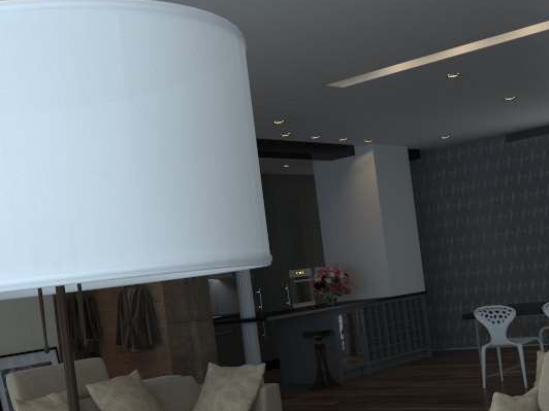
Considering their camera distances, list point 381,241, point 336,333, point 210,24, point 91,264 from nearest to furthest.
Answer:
point 91,264, point 210,24, point 336,333, point 381,241

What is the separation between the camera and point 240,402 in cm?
639

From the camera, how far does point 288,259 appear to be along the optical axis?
14412 mm

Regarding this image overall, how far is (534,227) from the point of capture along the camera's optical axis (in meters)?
13.0

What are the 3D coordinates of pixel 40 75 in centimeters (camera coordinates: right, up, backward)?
(-30, 17, -116)

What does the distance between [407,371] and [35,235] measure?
426 inches

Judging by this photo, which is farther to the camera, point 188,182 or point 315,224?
point 315,224

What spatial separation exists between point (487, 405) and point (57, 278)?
25.0 feet

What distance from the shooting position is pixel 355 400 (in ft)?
31.1

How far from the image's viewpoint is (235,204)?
1.32 metres

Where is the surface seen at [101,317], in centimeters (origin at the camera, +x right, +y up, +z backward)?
(-196, -128, -1024)

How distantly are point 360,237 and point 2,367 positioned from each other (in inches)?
250

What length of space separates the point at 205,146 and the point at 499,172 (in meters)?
12.5

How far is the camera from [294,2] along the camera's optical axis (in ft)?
18.7

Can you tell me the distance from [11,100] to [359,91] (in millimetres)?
7721

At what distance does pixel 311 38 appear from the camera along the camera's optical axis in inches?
259

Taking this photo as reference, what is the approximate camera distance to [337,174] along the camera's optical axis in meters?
12.8

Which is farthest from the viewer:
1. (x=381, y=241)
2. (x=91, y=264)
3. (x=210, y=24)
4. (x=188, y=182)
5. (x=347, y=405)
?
(x=381, y=241)

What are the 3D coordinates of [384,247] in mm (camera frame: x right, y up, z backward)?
(1458, -571, -12362)

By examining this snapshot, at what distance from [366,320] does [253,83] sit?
5.08 metres

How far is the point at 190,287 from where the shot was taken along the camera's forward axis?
926 centimetres

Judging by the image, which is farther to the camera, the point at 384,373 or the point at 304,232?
the point at 304,232

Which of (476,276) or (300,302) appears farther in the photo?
(300,302)
